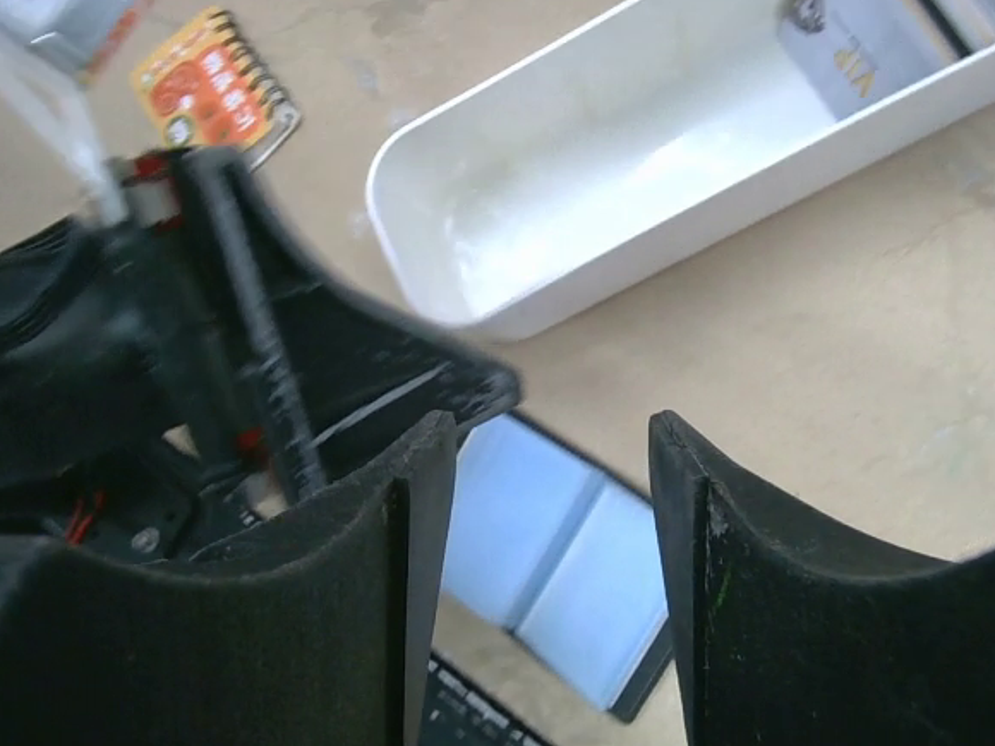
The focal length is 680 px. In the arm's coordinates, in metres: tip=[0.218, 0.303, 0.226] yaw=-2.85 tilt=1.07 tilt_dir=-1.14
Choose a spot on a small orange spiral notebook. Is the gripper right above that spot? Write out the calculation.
Small orange spiral notebook: pixel (208, 91)
Spot straight below the gripper: (654, 448)
Gap right in the image ≈ -0.278 m
Gap up in the image ≈ 0.229 m
Image right, in the arm's axes = (cos(yaw), sin(yaw)) = (cos(-2.85), sin(-2.85)) = (-0.958, -0.287)
Image up, in the arm's axes = (-sin(yaw), cos(yaw)) = (0.287, -0.958)
Move = gap right × image right + gap up × image up = -0.278 × (-0.958, -0.287) + 0.229 × (0.287, -0.958) = (0.332, -0.140) m
Goal = tip + move = (0.218, 0.303) + (0.332, -0.140) = (0.550, 0.163) m
Distance to move = √(0.332² + (-0.140)²) = 0.360 m
Lined up (within 0.02 m)? 0.360 ≥ 0.02, so no
